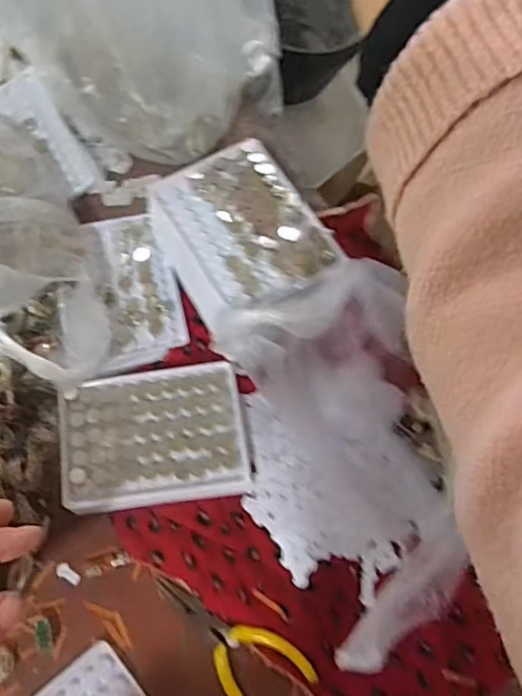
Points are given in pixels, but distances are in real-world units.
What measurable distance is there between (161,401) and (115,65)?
267mm

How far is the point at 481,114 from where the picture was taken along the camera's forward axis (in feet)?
0.796

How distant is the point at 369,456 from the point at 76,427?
0.217 meters

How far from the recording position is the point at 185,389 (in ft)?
1.458

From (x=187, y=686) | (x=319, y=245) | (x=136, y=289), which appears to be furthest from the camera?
(x=136, y=289)

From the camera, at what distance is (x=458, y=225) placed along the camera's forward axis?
0.801 ft

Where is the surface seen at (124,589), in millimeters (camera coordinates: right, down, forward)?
(-97, 172, 405)

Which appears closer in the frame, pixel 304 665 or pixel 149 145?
pixel 304 665

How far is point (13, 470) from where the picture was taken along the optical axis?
385mm

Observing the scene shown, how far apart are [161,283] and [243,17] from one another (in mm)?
205

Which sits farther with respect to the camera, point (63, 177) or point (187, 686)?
point (63, 177)

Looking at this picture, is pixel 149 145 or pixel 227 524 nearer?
pixel 227 524

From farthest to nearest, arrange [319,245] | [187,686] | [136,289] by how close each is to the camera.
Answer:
[136,289] → [319,245] → [187,686]

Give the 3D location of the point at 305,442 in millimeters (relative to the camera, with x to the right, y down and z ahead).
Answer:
(33, 73, 455)

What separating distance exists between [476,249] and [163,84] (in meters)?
0.335

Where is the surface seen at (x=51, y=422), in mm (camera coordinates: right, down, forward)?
(-156, 56, 429)

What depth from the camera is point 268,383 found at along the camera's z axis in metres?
0.469

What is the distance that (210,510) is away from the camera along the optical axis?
0.428 meters

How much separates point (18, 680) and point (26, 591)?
0.187 feet

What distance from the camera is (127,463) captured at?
0.413 meters

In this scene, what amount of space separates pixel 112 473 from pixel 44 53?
0.339 metres

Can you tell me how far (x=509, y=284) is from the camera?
23.2 cm

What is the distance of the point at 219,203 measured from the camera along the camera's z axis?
45.1 cm
